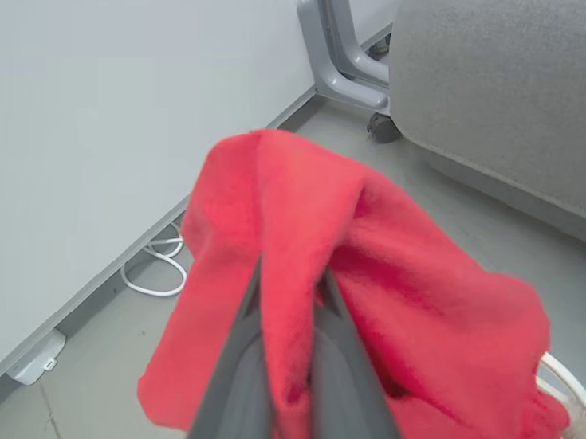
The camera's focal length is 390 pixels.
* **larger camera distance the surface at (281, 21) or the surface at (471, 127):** the surface at (281, 21)
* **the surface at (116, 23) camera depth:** 491 millimetres
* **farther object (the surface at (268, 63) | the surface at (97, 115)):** the surface at (268, 63)
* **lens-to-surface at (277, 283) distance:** 75 millimetres
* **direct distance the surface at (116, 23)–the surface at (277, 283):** 535 millimetres
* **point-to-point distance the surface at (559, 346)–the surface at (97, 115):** 659 millimetres
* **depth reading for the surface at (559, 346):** 462 millimetres
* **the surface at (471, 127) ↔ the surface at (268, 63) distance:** 371 millimetres
